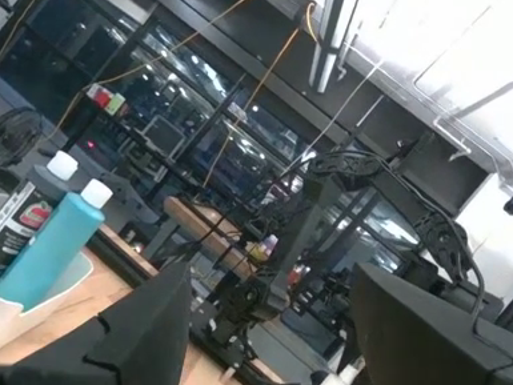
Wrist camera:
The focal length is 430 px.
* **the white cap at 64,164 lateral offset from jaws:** 20.5 cm to the left.
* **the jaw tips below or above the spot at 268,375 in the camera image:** Above.
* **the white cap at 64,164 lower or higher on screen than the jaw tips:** Higher.
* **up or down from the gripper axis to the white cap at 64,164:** Down.
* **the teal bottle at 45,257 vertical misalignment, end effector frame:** 15.3 cm down.
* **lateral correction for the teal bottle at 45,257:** Left.
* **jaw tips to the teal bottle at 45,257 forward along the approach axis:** 32.1 cm.
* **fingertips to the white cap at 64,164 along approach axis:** 36.6 cm.
